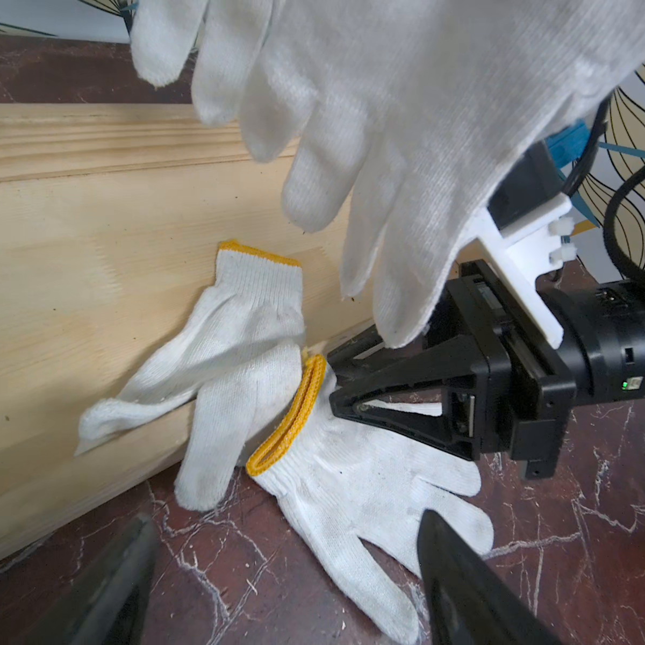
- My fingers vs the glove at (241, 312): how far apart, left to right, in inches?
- left 1.3 inches
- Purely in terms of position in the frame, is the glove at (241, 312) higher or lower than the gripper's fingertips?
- higher
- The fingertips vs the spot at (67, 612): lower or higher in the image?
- higher
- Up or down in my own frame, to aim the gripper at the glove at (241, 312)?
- down
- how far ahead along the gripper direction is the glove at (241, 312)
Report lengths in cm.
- 18.1 centimeters
